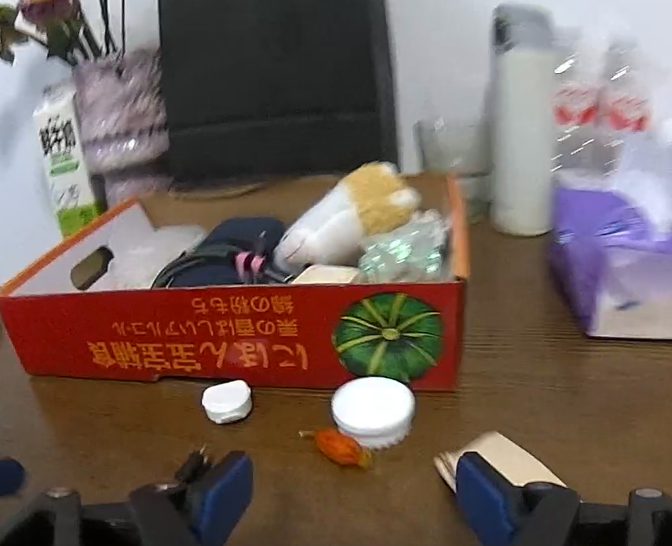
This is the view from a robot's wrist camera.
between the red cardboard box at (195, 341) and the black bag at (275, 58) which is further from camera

the black bag

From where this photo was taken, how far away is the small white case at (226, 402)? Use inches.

10.2in

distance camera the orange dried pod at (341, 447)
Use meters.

0.223m

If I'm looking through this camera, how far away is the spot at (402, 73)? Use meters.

0.554m

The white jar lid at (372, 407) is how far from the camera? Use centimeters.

23.6cm

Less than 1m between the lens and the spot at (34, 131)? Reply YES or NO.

YES

